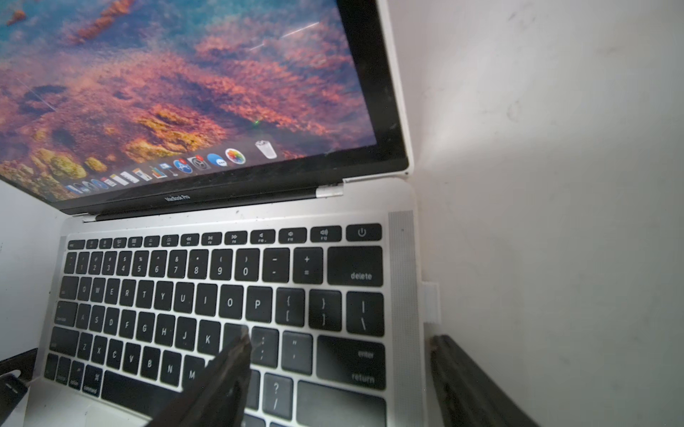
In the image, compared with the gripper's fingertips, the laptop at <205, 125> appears higher.
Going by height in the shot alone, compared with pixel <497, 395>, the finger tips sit higher.
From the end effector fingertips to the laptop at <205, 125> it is 101 millimeters.
